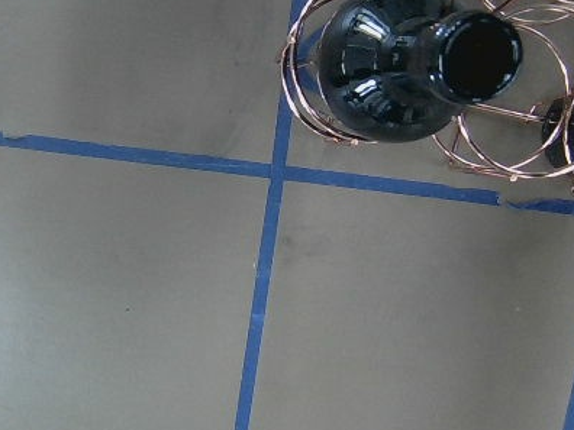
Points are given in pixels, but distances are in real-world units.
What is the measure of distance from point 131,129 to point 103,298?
0.121 metres

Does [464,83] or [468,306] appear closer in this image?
[464,83]

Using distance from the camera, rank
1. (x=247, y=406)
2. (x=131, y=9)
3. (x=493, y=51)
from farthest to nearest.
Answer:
(x=247, y=406) → (x=131, y=9) → (x=493, y=51)

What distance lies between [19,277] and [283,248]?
187mm

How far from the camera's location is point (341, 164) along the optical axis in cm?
47.0

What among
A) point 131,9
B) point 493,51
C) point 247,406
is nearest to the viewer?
point 493,51

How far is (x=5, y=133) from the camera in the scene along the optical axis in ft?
1.472

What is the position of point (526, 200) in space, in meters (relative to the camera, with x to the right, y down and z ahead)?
(0.164, -0.009, 0.484)

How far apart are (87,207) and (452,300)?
0.868ft

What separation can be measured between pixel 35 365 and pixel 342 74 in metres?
0.312

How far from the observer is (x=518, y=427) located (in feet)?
1.646

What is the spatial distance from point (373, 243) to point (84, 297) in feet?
0.678

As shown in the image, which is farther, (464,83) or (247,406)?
(247,406)

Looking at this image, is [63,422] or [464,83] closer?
[464,83]

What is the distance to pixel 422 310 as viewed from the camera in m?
0.486

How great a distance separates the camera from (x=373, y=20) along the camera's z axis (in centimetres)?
29.4

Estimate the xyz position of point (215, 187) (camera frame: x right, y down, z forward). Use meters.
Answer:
(-0.050, -0.019, 0.465)

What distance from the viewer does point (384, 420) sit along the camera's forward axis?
493 millimetres

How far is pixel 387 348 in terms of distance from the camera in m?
0.487

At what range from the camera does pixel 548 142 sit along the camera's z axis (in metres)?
0.427

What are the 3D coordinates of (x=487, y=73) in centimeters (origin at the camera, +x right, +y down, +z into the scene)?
(6.1, -4.3, 21.7)

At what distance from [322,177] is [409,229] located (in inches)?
2.79

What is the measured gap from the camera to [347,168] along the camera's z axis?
1.545 feet
